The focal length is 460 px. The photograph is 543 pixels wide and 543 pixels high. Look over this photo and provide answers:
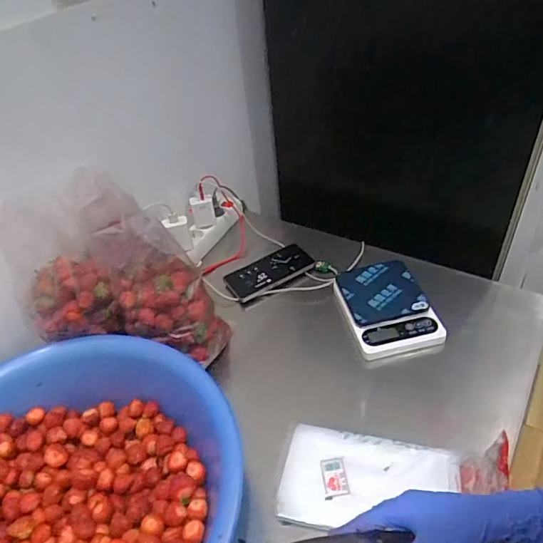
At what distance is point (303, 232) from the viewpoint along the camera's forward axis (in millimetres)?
996

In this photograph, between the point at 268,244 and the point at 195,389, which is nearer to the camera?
the point at 195,389

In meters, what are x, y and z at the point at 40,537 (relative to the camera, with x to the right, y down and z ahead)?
(-0.265, 0.305, 0.533)

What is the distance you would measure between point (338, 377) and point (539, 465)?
3.414 ft

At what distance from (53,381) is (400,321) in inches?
20.91

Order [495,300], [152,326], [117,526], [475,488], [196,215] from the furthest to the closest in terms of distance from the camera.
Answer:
[196,215], [495,300], [152,326], [475,488], [117,526]

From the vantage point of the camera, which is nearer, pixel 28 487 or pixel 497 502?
pixel 497 502

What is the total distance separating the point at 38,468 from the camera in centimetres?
58.7

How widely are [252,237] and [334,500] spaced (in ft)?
1.72

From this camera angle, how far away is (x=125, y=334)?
26.12 inches

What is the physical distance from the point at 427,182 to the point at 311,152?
10.78 inches

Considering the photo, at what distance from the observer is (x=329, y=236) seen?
3.267 feet

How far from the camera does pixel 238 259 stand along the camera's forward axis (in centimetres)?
93.8

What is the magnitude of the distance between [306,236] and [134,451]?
56.4 cm

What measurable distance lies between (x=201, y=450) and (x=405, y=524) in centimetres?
27.0

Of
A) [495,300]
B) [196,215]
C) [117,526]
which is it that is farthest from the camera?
[196,215]

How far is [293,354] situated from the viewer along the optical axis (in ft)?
2.58

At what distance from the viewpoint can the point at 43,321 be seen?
62.3 centimetres

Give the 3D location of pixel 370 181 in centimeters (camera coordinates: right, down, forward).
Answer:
(21.6, -19.6, 100.8)

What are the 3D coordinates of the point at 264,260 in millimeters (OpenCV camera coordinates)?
(-15, -22, 906)

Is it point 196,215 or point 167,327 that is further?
point 196,215

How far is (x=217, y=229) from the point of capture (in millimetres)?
965

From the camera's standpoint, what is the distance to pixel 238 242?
99.3 centimetres
